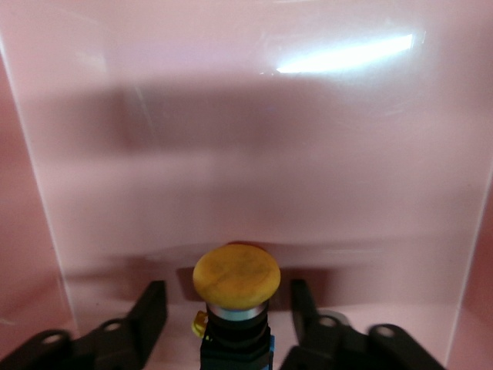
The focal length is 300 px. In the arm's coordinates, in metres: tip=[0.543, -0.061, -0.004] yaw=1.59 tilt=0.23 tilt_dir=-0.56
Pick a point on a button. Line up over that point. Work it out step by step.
Button: at (235, 279)
Where the gripper would land: (228, 294)
Gap right in the image ~ 0.008 m
Gap up in the image ~ 0.027 m
Image right, in the arm's axes = (cos(yaw), sin(yaw)) = (cos(1.59), sin(1.59)) = (-0.019, 1.000)
Image up, in the arm's axes = (-sin(yaw), cos(yaw)) = (-1.000, -0.019)
Move = gap right * image right + gap up * image up = 0.008 * (-0.019, 1.000) + 0.027 * (-1.000, -0.019) = (-0.027, 0.007) m
New position = tip + move = (0.543, -0.061) + (-0.027, 0.007) = (0.516, -0.054) m
Length of the move = sqrt((-0.027)**2 + 0.007**2) = 0.028 m
Lined up before the move (within 0.02 m)? 0.028 >= 0.02, so no
